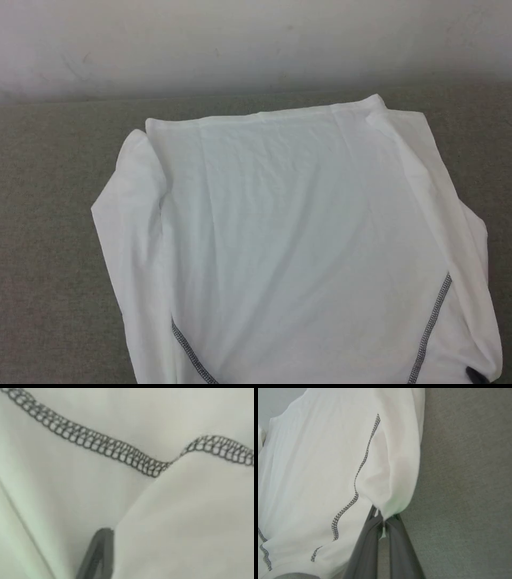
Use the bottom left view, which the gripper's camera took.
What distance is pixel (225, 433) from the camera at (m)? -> 0.136 m, roughly.
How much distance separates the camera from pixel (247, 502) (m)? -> 0.121 m.
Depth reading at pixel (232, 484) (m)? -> The depth is 0.124 m.
